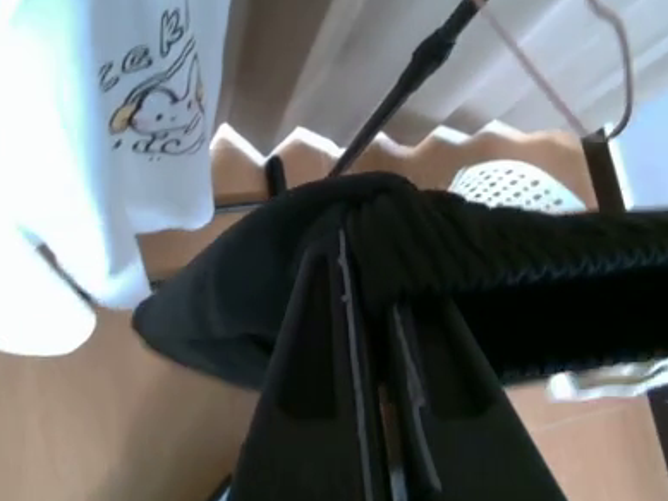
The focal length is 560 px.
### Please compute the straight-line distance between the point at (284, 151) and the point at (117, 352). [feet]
2

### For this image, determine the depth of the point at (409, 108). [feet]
4

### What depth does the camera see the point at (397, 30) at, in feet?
3

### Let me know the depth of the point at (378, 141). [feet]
5

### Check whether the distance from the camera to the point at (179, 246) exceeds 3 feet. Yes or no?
yes

